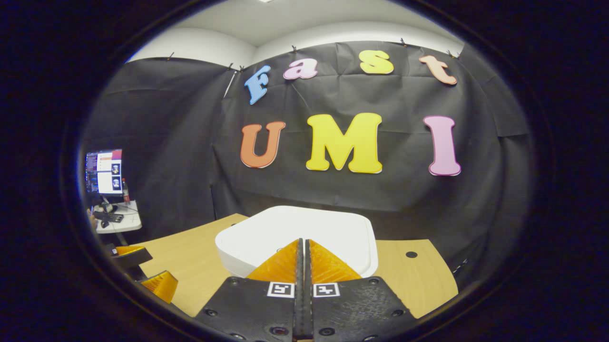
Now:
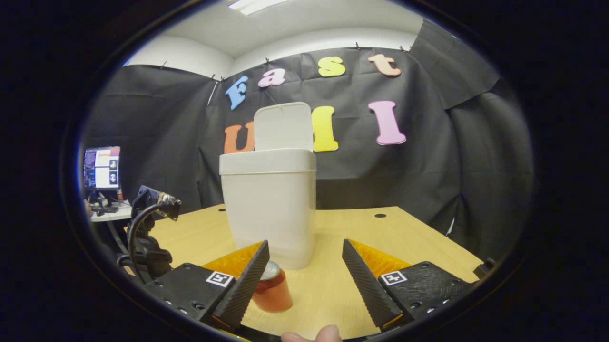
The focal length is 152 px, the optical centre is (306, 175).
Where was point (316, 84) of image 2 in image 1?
[357, 81]
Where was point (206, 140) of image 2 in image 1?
[221, 139]
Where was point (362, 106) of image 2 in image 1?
[416, 119]
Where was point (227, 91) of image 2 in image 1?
[246, 82]
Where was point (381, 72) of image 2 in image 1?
[435, 77]
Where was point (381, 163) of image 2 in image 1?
[427, 196]
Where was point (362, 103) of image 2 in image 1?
[415, 115]
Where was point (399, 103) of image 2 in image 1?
[458, 122]
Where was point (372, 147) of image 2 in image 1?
[422, 177]
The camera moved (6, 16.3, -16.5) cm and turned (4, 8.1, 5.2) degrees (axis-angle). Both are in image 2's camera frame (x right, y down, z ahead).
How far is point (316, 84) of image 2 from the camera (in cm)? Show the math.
In image 1: (357, 81)
Lens distortion: too large to triangulate
Depth by eye ≈ 82.5 cm
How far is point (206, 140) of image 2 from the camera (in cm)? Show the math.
In image 1: (221, 139)
Lens distortion: too large to triangulate
Depth by eye ≈ 106.5 cm
